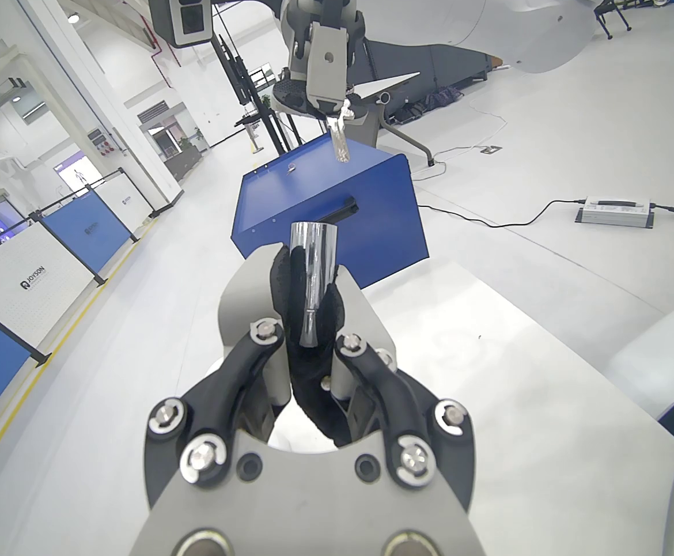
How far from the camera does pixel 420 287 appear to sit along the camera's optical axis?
573 millimetres

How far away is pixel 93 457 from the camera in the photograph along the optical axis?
1.305m

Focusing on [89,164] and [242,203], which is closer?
[242,203]

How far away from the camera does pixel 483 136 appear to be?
267.7 centimetres

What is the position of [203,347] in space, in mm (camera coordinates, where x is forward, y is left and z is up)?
(1691, 855, -447)

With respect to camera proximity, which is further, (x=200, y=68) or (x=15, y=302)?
(x=200, y=68)

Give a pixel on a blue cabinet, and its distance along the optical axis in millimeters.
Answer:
[328, 207], 590 millimeters

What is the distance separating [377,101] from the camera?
221.7 centimetres

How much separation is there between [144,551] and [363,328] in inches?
2.97

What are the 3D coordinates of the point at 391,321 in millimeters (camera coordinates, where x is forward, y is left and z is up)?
(533, -102, -83)

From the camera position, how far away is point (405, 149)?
3152 millimetres

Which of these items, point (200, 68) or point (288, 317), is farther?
point (200, 68)

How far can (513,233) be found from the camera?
1.527 m

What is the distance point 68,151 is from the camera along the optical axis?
4.218 m

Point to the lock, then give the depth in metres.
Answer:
(312, 264), 0.108 metres

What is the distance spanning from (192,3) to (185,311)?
230.5 cm

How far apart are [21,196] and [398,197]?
236.40 inches

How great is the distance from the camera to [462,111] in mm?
3581

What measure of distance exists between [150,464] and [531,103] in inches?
153.94
